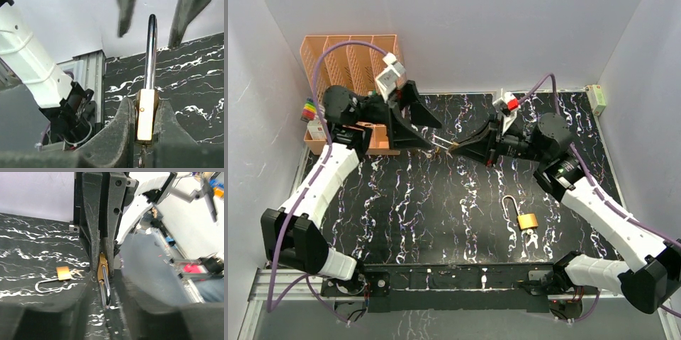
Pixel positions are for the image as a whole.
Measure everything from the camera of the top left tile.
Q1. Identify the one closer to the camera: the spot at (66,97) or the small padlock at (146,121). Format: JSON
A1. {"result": "small padlock at (146,121)"}

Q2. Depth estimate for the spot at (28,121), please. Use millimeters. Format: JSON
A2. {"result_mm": 744}

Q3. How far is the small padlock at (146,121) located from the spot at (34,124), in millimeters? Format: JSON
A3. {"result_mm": 657}

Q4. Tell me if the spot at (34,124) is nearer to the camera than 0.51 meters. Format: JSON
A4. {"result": false}

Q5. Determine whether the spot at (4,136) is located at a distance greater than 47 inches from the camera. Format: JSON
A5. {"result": false}

